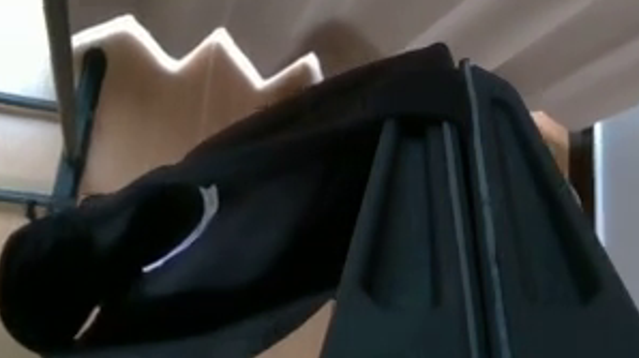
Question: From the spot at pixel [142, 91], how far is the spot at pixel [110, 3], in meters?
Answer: 0.16 m

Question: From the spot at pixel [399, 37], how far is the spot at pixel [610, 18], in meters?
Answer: 0.35 m

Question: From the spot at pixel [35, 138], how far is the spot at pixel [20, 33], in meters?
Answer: 0.19 m

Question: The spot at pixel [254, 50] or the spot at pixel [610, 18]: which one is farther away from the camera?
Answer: the spot at pixel [254, 50]

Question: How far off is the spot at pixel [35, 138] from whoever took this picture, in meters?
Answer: 1.21 m

